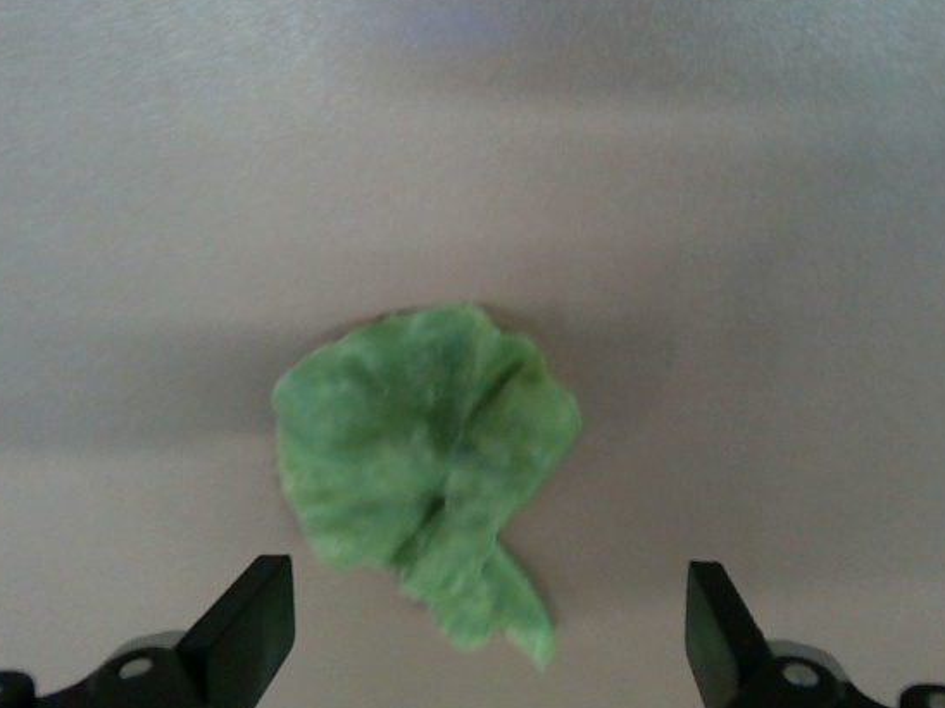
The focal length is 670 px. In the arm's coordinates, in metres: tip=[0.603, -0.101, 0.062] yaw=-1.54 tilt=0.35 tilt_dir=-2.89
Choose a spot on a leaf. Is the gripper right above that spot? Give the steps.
Leaf: pixel (426, 421)
Going straight down, the gripper lands at: (486, 474)
Error right in the image: about -0.019 m
Error up in the image: about 0.015 m
Image right, in the arm's axes = (cos(yaw), sin(yaw)) = (cos(-1.54), sin(-1.54)) = (0.031, -1.000)
Image up, in the arm's axes = (-sin(yaw), cos(yaw)) = (1.000, 0.031)
Move = error right * image right + error up * image up = -0.019 * (0.031, -1.000) + 0.015 * (1.000, 0.031) = (0.014, 0.019) m
Goal = tip + move = (0.603, -0.101) + (0.014, 0.019) = (0.617, -0.082) m
Length of the move = sqrt(0.014^2 + 0.019^2) = 0.024 m
Lined up (within 0.02 m)? 0.024 >= 0.02, so no
